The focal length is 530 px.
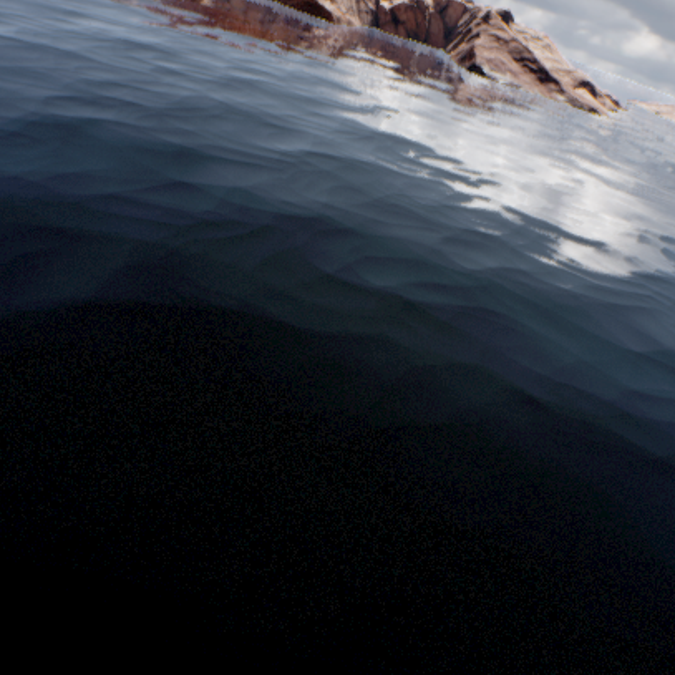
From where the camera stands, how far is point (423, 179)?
3312cm

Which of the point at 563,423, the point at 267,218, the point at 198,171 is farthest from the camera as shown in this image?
the point at 198,171

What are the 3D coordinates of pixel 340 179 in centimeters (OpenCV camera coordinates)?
(22, -830, 2872)

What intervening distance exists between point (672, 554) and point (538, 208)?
1067 inches

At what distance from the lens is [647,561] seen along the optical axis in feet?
39.7

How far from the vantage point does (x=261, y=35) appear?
6242 centimetres

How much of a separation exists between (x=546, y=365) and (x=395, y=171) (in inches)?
730

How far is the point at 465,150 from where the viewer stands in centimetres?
4335

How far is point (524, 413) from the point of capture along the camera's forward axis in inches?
617

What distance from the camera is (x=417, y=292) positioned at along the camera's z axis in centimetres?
2034

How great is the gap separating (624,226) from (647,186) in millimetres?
20824

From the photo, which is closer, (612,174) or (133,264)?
(133,264)

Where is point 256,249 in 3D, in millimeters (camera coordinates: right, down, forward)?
(-2937, -3168, 19671)

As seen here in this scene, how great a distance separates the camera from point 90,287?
49.5 ft

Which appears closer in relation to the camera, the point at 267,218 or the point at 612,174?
the point at 267,218

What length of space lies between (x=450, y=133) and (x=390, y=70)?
2786 centimetres

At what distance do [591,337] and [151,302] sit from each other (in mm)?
16725

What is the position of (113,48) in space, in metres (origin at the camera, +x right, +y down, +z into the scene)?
(-15.33, -19.74, 38.18)

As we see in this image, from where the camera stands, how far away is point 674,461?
15.7m

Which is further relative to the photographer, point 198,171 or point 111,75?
point 111,75

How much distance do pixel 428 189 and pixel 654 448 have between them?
2029 cm

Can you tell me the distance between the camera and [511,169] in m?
42.3

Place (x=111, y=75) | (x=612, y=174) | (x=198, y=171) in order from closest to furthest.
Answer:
(x=198, y=171)
(x=111, y=75)
(x=612, y=174)
